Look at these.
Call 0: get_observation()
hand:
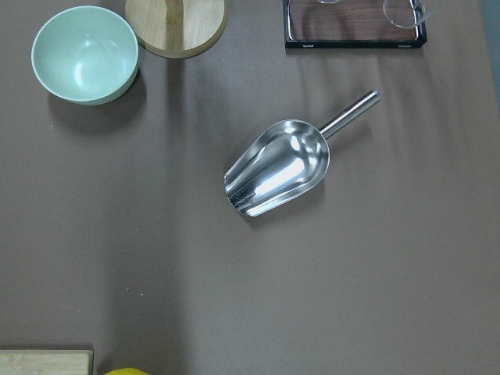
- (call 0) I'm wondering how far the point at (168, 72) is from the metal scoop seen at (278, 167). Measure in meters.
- 0.214 metres
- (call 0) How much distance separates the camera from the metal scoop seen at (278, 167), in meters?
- 0.481 metres
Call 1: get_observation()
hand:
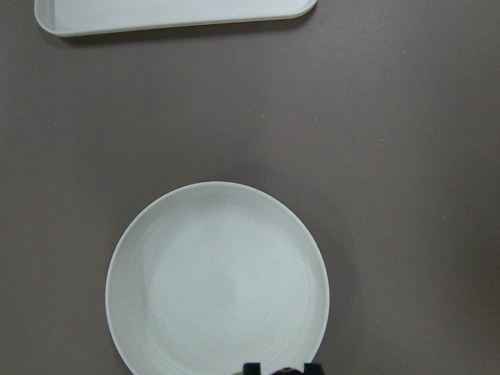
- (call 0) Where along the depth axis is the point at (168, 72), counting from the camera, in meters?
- 0.523 metres
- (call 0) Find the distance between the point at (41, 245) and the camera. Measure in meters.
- 0.470 metres
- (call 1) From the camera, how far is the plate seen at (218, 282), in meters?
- 0.344 metres
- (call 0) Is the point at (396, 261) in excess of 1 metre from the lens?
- no
